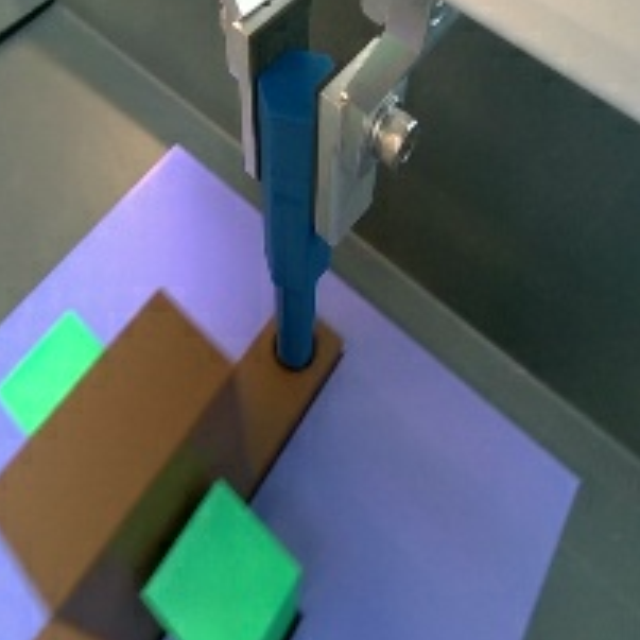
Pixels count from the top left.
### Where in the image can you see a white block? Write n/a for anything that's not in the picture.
n/a

